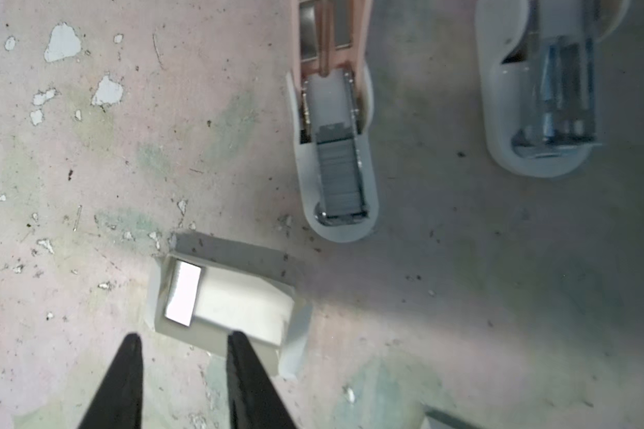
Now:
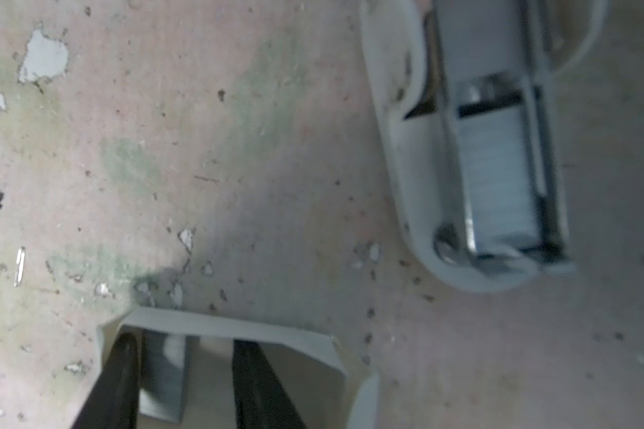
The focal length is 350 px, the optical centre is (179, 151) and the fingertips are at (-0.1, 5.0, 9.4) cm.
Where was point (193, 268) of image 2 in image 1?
[184, 224]
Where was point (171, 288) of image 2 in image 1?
[170, 236]
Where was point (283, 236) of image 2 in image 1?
[238, 208]
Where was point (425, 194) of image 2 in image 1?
[310, 185]
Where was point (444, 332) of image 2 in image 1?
[326, 271]
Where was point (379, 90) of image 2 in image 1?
[291, 128]
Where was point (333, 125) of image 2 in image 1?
[270, 145]
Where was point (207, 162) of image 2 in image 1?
[197, 161]
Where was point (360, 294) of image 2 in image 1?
[280, 246]
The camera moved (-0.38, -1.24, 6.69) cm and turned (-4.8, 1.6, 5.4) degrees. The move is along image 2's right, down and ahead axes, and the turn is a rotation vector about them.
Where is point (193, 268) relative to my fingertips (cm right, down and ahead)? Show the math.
Match in image 1: (184, 224)
Lens distortion: small
Corrected for the turn = (184, 224) rotated by (4.8, -1.6, -5.4) degrees = (180, 194)
Parallax in y = 194 - 268 = -74 px
Pixels from centre = 194 - 151 = 43 px
Depth = (focal length * move down - pixels from centre * move ahead) / parallax = (350 * (-1.24) - 43 * 6.69) / (-74) = (-434 - 287.67) / (-74) = -721.67 / (-74) = 9.8 cm
Right of the camera ~ 0.4 cm
Down from the camera ~ 3.1 cm
From the fingertips = (right, down, depth) - fingertips = (0.4, 3.1, 9.8) - (-0.1, 5.0, 9.4) = (0.5, -1.9, 0.4) cm
Between the fingers? maybe
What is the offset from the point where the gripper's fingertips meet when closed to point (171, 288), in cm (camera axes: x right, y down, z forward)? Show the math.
Match in image 1: (170, 236)
Lens distortion: small
Corrected for the turn = (170, 236) rotated by (4.8, -1.6, -5.4) degrees = (167, 207)
Parallax in y = 207 - 288 = -81 px
Pixels from centre = 207 - 151 = 56 px
Depth = (focal length * move down - pixels from centre * move ahead) / parallax = (350 * (-1.24) - 56 * 6.69) / (-81) = (-434 - 374.64) / (-81) = -808.64 / (-81) = 10.0 cm
Right of the camera ~ -0.2 cm
Down from the camera ~ 3.7 cm
From the fingertips = (right, down, depth) - fingertips = (-0.2, 3.7, 10.0) - (-0.1, 5.0, 9.4) = (-0.1, -1.3, 0.6) cm
Between the fingers? maybe
